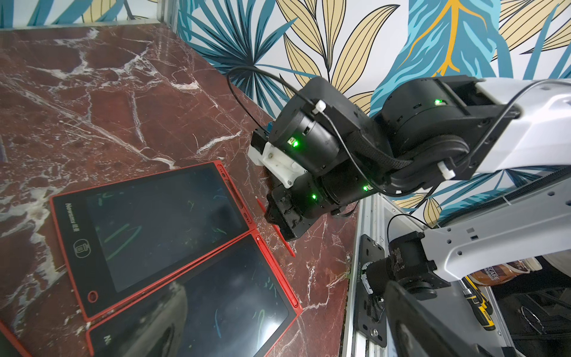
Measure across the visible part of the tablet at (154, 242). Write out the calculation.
Real size ≈ 14.4 cm
Edges: (122, 181), (172, 276)
Apparent size = sqrt((172 - 122)^2 + (276 - 181)^2) = 107 px
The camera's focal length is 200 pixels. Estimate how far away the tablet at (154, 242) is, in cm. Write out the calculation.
Distance = focal length * real size / apparent size = 200 * 14.4 / 107 = 26.9 cm
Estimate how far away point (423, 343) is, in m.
0.07
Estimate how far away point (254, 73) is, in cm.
59.0
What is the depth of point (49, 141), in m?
0.27
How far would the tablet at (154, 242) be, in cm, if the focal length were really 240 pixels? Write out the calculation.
Distance = focal length * real size / apparent size = 240 * 14.4 / 107 = 32.3 cm
